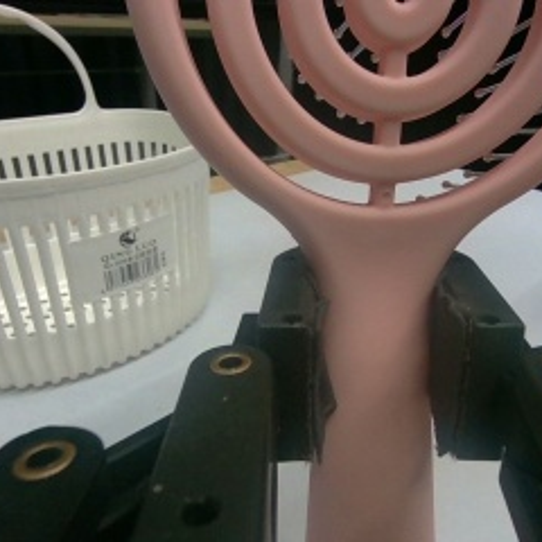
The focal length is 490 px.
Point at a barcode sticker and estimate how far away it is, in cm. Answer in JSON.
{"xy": [114, 260], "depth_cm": 21.1}
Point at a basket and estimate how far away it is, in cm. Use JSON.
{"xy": [32, 222], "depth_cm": 18.4}
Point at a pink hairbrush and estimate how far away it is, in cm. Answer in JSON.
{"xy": [378, 245], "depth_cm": 8.5}
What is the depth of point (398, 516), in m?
0.098
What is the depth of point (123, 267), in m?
0.216
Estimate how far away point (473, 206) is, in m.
0.082
